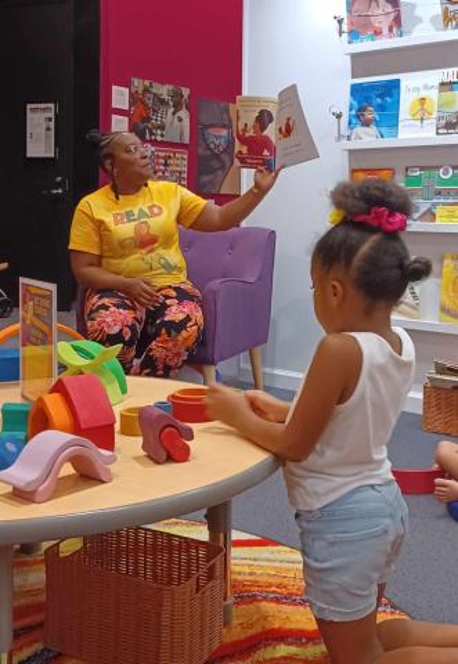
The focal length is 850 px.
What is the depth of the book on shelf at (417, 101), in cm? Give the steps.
Opposite edges: (421, 72), (419, 137)
Real size ≈ 29.7 cm
Size in pixels = √((421 − 419)² + (137 − 72)²) = 65 px
Depth = focal length × real size / size in pixels = 850 × 29.7 / 65 = 388.4 cm
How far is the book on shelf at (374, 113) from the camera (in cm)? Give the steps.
Opposite edges: (375, 79), (374, 139)
Real size ≈ 27.9 cm
Size in pixels = √((375 − 374)² + (139 − 79)²) = 60 px
Depth = focal length × real size / size in pixels = 850 × 27.9 / 60 = 395.2 cm
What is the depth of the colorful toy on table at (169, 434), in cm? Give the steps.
Opposite edges: (158, 408), (158, 464)
Real size ≈ 9.5 cm
Size in pixels = 464 − 408 = 56 px
Depth = focal length × real size / size in pixels = 850 × 9.5 / 56 = 144.2 cm
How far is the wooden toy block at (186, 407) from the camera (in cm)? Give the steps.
Opposite edges: (167, 400), (206, 400)
Real size ≈ 7.8 cm
Size in pixels = 206 − 167 = 39 px
Depth = focal length × real size / size in pixels = 850 × 7.8 / 39 = 170.0 cm
